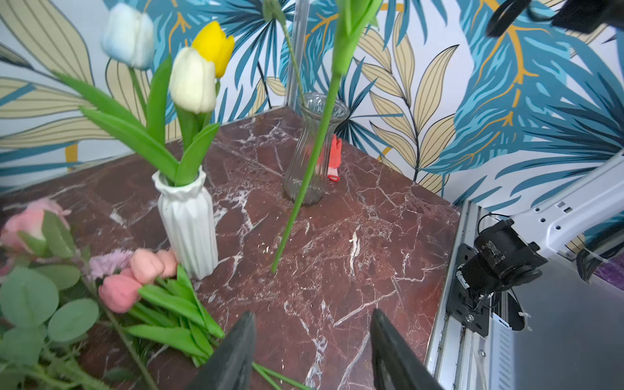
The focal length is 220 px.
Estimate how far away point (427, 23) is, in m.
0.57
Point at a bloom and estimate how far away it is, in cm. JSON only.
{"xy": [128, 33], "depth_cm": 16.9}
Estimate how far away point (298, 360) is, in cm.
31.1
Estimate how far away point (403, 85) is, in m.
0.67
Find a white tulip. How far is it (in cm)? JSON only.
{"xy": [191, 83], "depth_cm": 17.3}
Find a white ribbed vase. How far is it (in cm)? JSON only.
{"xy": [185, 203], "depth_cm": 25.8}
